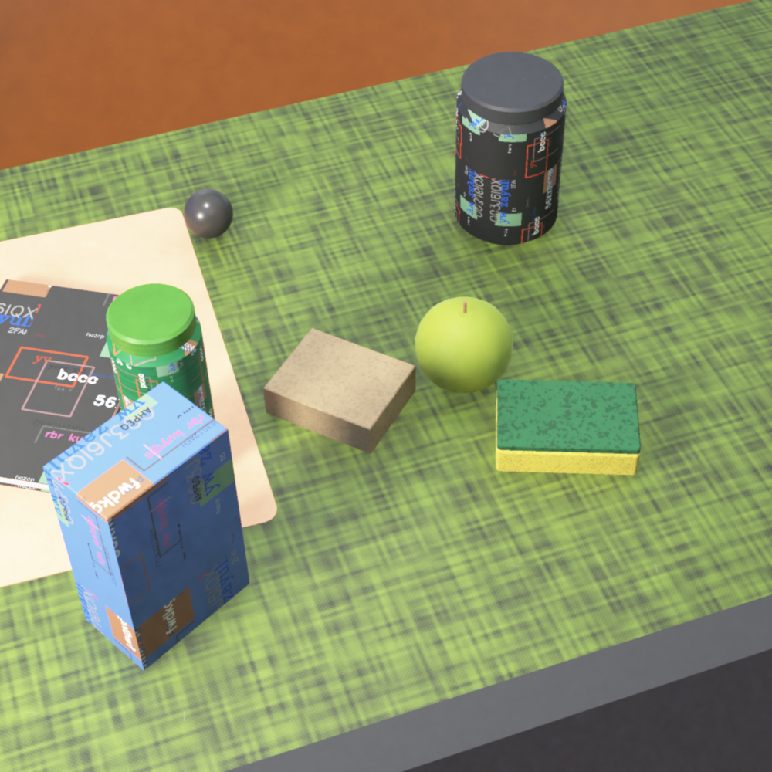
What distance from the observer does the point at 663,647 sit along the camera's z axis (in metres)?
0.520

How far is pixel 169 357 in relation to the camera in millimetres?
951

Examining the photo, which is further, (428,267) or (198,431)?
(428,267)

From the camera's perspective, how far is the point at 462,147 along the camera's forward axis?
116.9cm

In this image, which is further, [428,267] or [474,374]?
[428,267]

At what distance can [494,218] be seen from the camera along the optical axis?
46.93 inches

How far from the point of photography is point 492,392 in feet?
3.628

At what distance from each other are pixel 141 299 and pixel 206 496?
146 millimetres

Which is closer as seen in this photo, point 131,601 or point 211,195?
point 131,601

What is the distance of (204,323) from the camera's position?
3.807 feet

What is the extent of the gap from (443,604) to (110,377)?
31.1cm

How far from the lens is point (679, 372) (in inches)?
43.96

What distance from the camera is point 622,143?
4.285ft

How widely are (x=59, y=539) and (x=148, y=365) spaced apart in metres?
0.153

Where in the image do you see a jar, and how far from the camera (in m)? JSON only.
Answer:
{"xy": [509, 147], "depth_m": 1.139}

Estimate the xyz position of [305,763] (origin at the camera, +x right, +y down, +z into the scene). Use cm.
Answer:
(-2.6, 12.3, 49.2)

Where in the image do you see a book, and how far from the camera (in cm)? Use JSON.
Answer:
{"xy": [50, 376], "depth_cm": 111.1}

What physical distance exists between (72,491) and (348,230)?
0.450 meters

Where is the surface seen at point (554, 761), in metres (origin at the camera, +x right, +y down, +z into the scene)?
(0.058, 0.130, 0.522)
